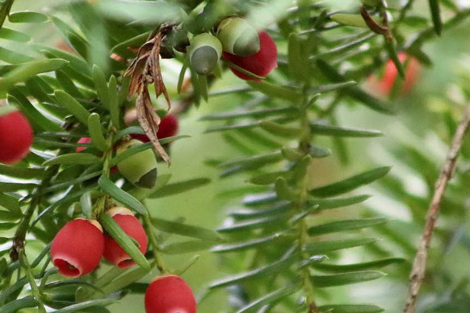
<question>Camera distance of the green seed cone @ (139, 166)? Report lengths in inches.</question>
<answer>7.6 inches</answer>
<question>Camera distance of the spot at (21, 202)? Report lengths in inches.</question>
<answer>8.1 inches</answer>
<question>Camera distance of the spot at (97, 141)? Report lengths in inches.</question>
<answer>7.5 inches</answer>
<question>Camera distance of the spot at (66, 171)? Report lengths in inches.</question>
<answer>8.0 inches</answer>
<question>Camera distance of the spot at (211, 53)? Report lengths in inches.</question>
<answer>7.2 inches</answer>
